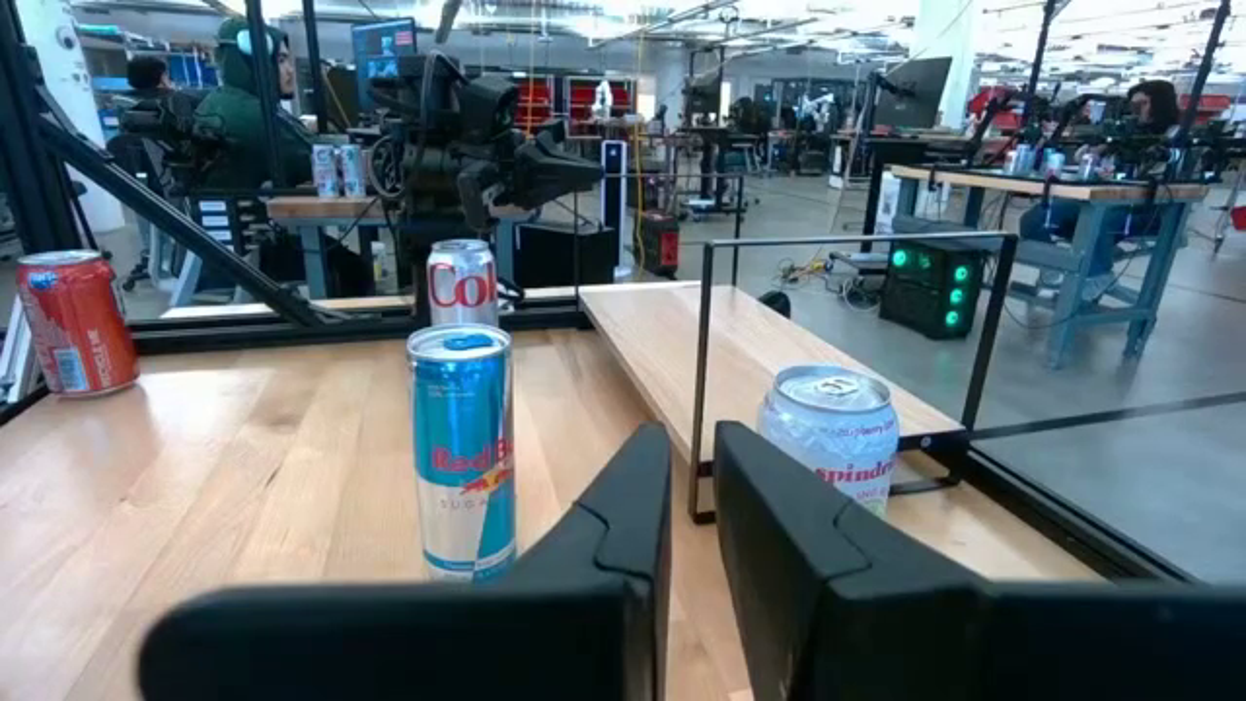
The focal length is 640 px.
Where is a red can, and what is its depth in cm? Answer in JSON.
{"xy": [84, 343], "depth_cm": 54.3}
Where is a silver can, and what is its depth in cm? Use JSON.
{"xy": [460, 259], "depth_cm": 59.8}
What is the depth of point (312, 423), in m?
0.524
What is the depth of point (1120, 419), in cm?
243.0
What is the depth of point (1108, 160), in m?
2.866
